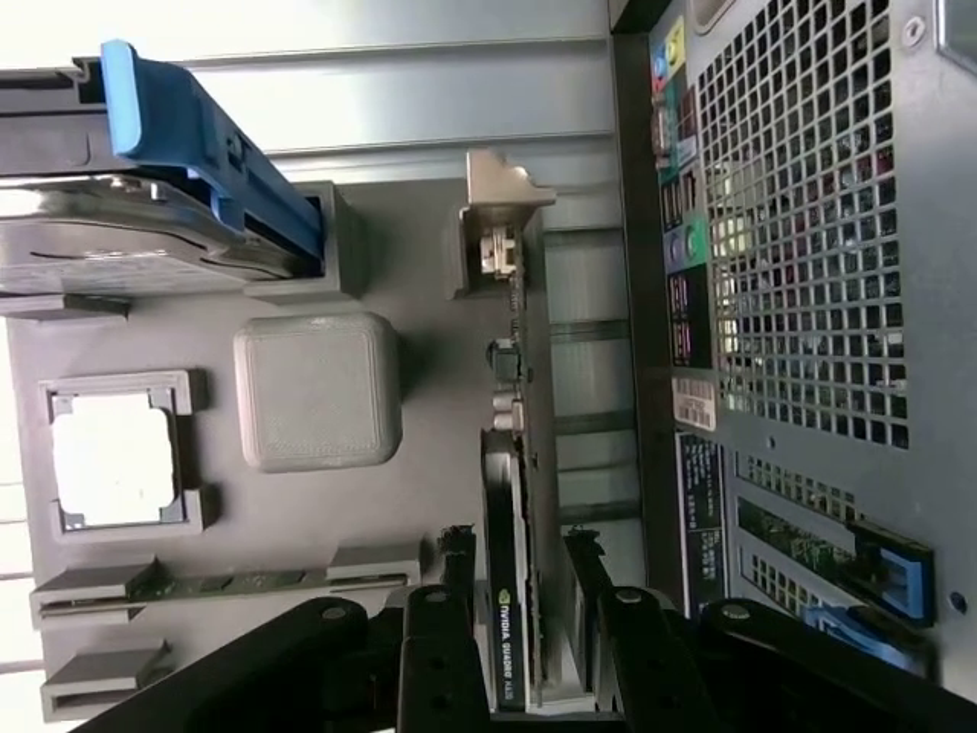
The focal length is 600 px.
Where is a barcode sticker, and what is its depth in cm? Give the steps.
Pixel: (693, 396)
Endpoints: (693, 379), (693, 425)
Size in pixels = 425 − 379 = 46 px
Physical size ≈ 1.8 cm
Distance from the camera = focal length × physical size ÷ size in pixels = 600 × 1.8 ÷ 46 = 23.5 cm
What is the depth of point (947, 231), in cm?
10.6
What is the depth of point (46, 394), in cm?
22.9
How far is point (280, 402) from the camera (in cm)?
10.9
